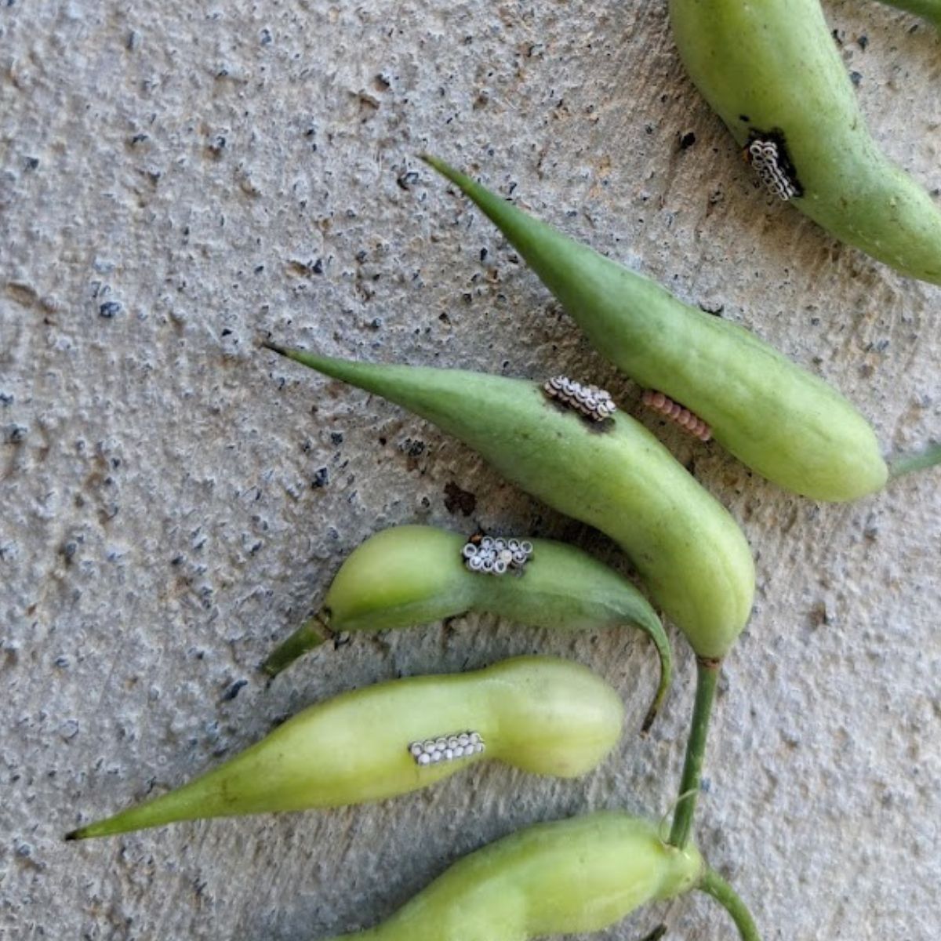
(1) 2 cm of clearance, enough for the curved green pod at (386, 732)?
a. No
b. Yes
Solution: b
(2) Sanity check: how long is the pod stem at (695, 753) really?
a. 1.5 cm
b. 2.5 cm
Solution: a
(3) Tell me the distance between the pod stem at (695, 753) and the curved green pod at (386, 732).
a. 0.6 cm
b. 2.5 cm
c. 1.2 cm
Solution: b
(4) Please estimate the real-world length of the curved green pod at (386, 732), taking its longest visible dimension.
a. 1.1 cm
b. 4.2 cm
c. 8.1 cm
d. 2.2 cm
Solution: b
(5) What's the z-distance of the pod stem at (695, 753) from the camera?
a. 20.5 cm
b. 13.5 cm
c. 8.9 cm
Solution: b
